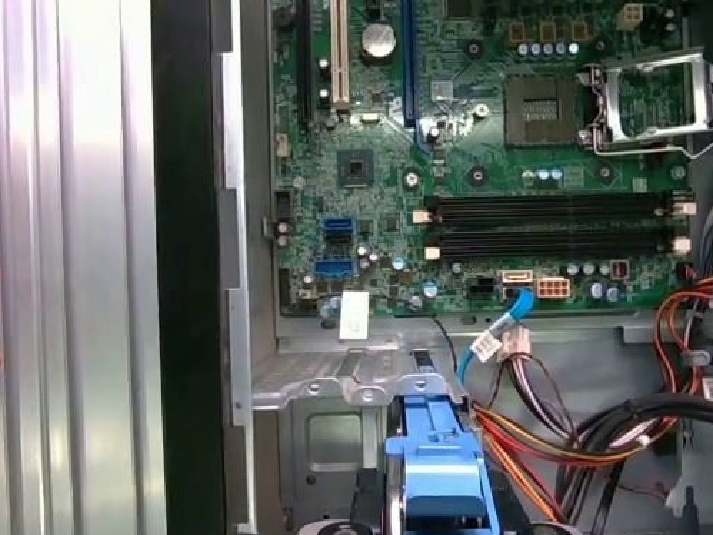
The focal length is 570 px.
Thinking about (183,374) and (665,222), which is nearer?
(183,374)

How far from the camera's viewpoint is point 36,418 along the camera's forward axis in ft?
1.194

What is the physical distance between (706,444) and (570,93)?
206 mm

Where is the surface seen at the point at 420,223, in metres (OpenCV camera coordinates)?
(0.038, -0.025, 0.330)

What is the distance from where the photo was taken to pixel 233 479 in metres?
0.186

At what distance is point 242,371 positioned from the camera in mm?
185

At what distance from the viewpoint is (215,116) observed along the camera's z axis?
0.182 m

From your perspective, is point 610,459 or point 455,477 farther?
point 610,459

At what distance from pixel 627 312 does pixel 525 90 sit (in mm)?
146

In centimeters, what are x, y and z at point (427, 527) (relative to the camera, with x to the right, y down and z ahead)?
(1.5, 5.5, 11.8)

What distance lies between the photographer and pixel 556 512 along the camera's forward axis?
0.879ft

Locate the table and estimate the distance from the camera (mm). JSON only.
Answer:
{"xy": [67, 210], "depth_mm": 365}

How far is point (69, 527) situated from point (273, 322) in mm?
186

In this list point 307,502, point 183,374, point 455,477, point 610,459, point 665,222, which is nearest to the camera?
point 455,477

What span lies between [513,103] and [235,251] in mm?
213

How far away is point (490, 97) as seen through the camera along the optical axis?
0.328 m

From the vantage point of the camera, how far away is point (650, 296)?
32.0cm

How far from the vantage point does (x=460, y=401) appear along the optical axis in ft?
0.628
